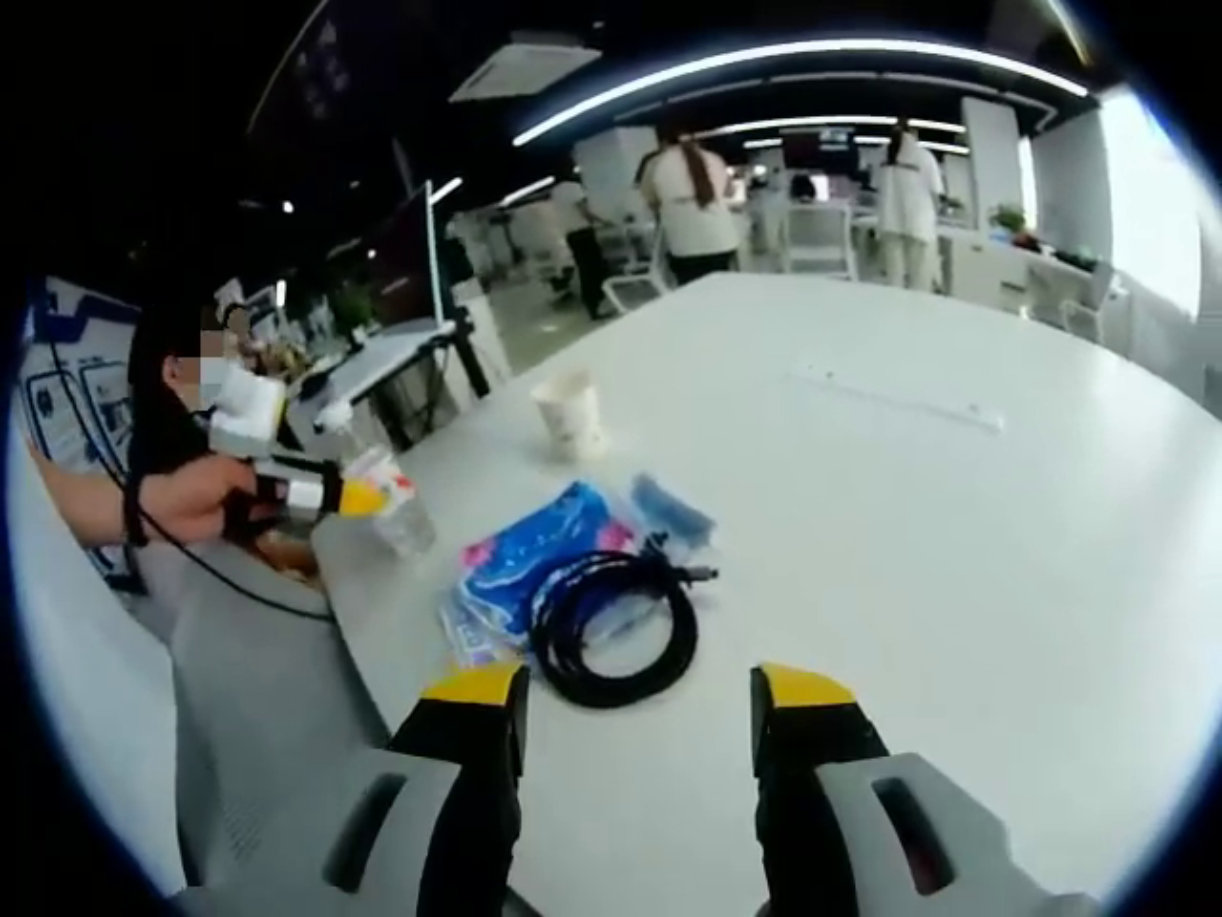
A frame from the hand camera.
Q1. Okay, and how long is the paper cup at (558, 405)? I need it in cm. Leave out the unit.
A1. 9.7

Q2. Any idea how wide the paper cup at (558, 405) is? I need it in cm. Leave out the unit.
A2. 5.7

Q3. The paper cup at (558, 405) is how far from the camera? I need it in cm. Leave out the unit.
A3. 38.6

